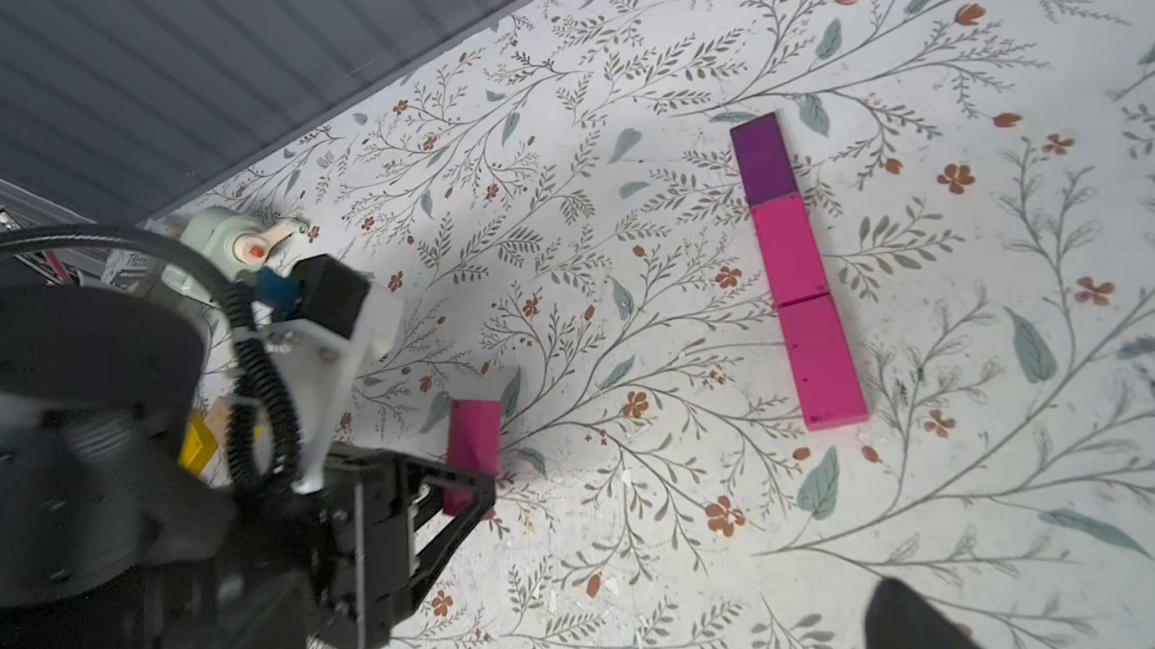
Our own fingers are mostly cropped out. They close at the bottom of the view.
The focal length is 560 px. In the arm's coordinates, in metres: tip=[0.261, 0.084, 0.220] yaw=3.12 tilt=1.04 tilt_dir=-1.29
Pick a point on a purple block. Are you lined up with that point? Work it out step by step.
Purple block: pixel (765, 160)
Going straight down, the gripper lands at: (793, 623)
Gap right in the image ≈ 0.024 m (measured in the arm's xy plane; from this camera angle, the point appears left of the landing spot)
Gap up in the image ≈ 0.231 m
Image right, in the arm's axes = (cos(yaw), sin(yaw)) = (cos(3.12), sin(3.12)) = (-1.000, 0.022)
Image up, in the arm's axes = (-sin(yaw), cos(yaw)) = (-0.022, -1.000)
Move = gap right × image right + gap up × image up = 0.024 × (-1.000, 0.022) + 0.231 × (-0.022, -1.000) = (-0.029, -0.230) m
Target = tip + move = (0.261, 0.084) + (-0.029, -0.230) = (0.232, -0.146) m
Length of the move = √((-0.029)² + (-0.230)²) = 0.232 m
Lined up (within 0.02 m)? 0.232 ≥ 0.02, so no
